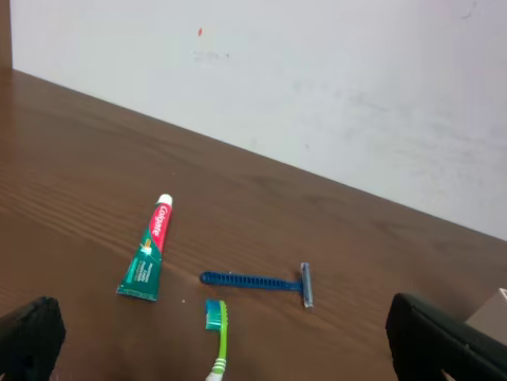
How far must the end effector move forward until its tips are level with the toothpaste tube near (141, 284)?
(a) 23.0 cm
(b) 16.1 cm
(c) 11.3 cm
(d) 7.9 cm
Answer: b
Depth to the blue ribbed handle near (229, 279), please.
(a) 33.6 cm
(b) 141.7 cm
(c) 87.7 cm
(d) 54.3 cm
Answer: a
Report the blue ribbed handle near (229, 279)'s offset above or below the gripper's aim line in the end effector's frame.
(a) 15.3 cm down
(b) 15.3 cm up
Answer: a
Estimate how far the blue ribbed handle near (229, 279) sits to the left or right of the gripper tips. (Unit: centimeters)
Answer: 1.3 cm right
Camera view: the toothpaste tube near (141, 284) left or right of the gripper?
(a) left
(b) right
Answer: a
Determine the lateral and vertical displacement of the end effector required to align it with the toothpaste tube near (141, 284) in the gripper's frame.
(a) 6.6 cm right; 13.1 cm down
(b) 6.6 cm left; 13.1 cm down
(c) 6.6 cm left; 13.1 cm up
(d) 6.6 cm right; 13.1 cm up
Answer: b
